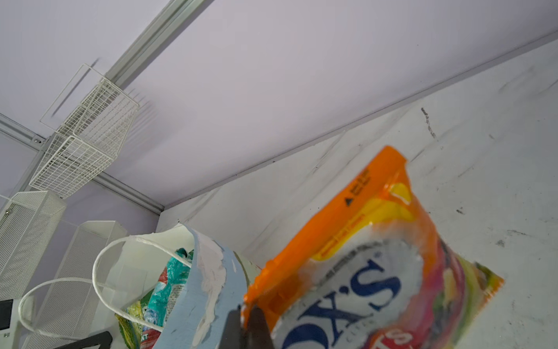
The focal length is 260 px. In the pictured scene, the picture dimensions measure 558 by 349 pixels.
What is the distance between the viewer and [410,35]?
481 mm

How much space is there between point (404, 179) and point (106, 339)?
0.41m

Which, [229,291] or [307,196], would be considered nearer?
[229,291]

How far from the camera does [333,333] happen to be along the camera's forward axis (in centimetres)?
10.3

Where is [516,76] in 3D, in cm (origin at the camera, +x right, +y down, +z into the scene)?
(36.7, -14.3, 46.7)

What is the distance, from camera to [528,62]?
18.42 inches

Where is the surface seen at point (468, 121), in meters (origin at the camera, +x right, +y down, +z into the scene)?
(0.303, -0.080, 0.474)

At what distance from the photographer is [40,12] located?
1.357ft

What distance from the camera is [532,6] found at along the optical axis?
0.46m

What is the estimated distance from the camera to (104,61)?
1.602 ft

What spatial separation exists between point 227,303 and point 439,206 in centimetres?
34.2

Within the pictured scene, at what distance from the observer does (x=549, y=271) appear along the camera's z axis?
344 mm

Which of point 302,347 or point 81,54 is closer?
point 302,347

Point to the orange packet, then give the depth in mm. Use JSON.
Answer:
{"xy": [380, 290], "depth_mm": 105}

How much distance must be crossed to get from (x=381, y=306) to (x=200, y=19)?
1.580ft

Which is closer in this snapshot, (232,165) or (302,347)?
(302,347)

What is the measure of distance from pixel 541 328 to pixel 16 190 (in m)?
0.99

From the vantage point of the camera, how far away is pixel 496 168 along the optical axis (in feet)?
1.38
